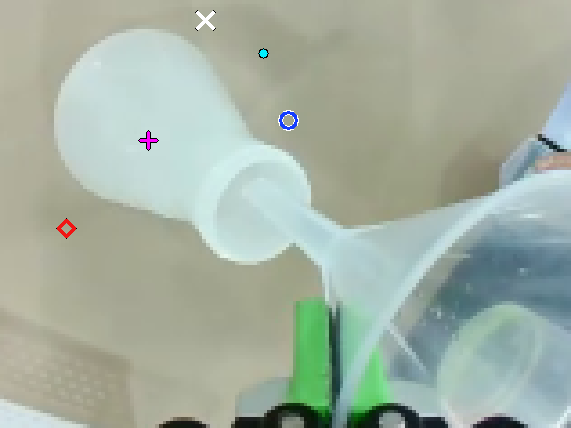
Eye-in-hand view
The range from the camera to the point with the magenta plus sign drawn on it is 0.290 m.
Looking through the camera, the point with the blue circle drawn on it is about 0.440 m away.
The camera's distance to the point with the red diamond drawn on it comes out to 0.386 m.
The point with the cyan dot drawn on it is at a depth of 0.413 m.
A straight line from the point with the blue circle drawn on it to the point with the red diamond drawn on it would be 0.167 m long.
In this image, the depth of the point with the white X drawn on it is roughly 0.384 m.
